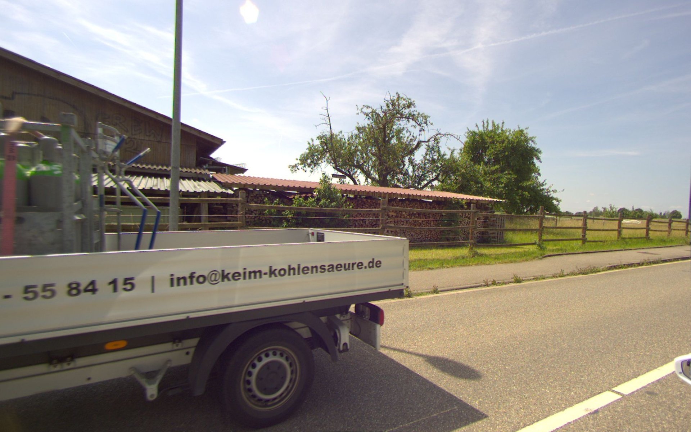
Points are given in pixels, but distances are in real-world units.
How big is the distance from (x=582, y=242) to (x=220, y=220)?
16474 millimetres

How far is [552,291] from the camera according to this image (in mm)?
7254

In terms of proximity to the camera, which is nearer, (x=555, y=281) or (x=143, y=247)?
(x=143, y=247)

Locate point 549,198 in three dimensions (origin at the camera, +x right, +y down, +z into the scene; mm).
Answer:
(15209, -1473, 26752)

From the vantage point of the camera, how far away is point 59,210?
2.07 meters

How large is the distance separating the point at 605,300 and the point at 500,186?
19609 mm

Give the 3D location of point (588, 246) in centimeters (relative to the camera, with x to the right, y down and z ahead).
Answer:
(981, 110, 1446)

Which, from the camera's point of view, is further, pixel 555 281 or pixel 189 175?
pixel 555 281

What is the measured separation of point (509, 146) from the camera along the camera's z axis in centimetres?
2678

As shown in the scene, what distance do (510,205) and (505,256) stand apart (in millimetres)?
14947

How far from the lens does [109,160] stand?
2650 millimetres

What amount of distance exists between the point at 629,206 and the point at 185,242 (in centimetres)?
9137

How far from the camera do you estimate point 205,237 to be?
8.20 ft

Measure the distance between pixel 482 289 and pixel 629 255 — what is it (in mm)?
9659

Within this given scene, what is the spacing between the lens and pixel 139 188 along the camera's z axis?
2.28 metres

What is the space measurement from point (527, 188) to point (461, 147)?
5.89 meters

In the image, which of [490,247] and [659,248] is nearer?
[490,247]

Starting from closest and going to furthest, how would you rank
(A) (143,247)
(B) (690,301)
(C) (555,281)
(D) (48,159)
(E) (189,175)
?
(D) (48,159), (A) (143,247), (E) (189,175), (B) (690,301), (C) (555,281)

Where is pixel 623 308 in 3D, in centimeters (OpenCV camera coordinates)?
(474, 149, 611)

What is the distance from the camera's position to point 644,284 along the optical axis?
822 centimetres

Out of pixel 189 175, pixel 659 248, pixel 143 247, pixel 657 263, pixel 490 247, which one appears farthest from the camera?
pixel 659 248

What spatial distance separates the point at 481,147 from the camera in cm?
2941

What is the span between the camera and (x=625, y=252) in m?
14.0
